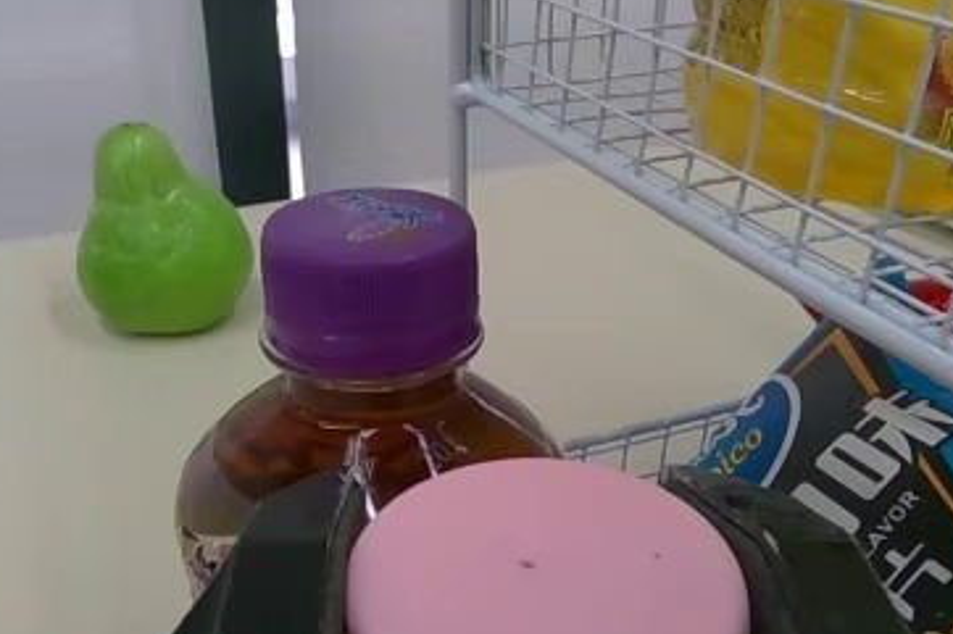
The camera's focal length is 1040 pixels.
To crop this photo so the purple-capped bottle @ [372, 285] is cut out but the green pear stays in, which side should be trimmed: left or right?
right
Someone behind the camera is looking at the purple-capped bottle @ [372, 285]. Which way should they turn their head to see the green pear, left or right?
left
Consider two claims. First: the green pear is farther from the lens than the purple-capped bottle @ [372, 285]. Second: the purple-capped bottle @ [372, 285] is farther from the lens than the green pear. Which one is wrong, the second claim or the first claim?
the second claim
